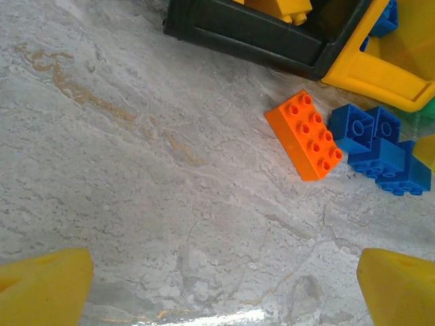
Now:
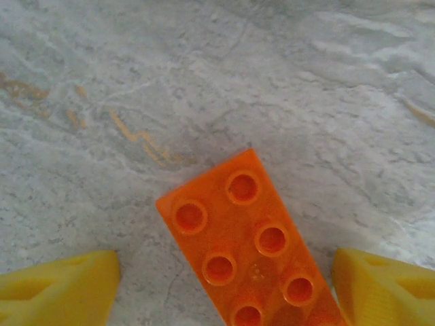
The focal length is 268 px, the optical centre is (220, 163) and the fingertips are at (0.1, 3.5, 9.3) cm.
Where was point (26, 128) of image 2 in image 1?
[120, 134]
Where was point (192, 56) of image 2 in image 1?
[208, 113]
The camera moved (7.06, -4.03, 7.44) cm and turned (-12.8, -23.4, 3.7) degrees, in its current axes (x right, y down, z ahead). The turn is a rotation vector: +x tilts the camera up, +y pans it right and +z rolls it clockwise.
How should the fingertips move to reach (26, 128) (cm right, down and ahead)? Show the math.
In image 1: (120, 134)
Lens distortion: small
With the camera's turn undone = (120, 134) rotated by (12.8, 23.4, -3.7) degrees = (229, 77)
Parallax in x = 229 - 26 = 203 px
Pixels from centre = 229 - 220 = 9 px
Depth = (focal length × move right - pixels from centre × move ahead) / parallax = (268 × 7.06 - 9 × 7.44) / 203 = (1892.08 - 66.96) / 203 = 1825.12 / 203 = 9.0 cm
Right of the camera = (x - centre x) × depth / focal length = (26 - 220) × 9.0 / 268 = -6.5 cm
Down from the camera = (y - centre y) × depth / focal length = (128 - 163) × 9.0 / 268 = -1.2 cm
Offset = (right, down, depth) - fingertips = (-6.5, -1.2, 9.0) - (0.1, 3.5, 9.3) = (-6.6, -4.7, -0.3) cm
Between the fingers? no
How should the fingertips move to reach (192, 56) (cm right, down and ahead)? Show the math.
In image 1: (208, 113)
Lens distortion: small
With the camera's turn undone = (208, 113) rotated by (12.8, 23.4, -3.7) degrees = (320, 38)
Parallax in x = 320 - 192 = 128 px
Pixels from centre = 320 - 220 = 100 px
Depth = (focal length × move right - pixels from centre × move ahead) / parallax = (268 × 7.06 - 100 × 7.44) / 128 = (1892.08 - 744) / 128 = 1148.08 / 128 = 9.0 cm
Right of the camera = (x - centre x) × depth / focal length = (192 - 220) × 9.0 / 268 = -0.9 cm
Down from the camera = (y - centre y) × depth / focal length = (56 - 163) × 9.0 / 268 = -3.6 cm
Offset = (right, down, depth) - fingertips = (-0.9, -3.6, 9.0) - (0.1, 3.5, 9.3) = (-1.0, -7.1, -0.3) cm
Between the fingers? no
